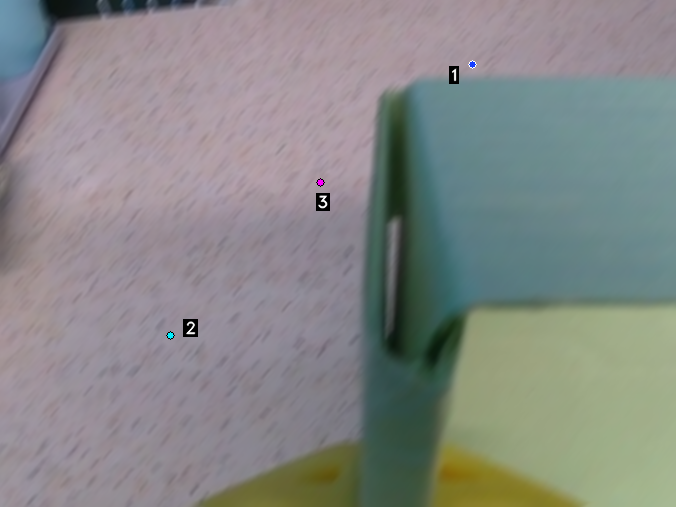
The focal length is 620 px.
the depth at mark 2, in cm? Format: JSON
{"result_cm": 30.1}

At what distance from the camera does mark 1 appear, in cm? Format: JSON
{"result_cm": 40.8}

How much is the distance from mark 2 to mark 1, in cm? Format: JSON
{"result_cm": 26.1}

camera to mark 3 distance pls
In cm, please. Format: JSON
{"result_cm": 35.4}

